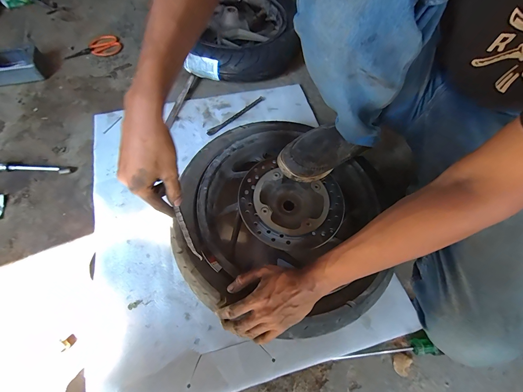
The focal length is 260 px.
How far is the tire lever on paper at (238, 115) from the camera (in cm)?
76.9
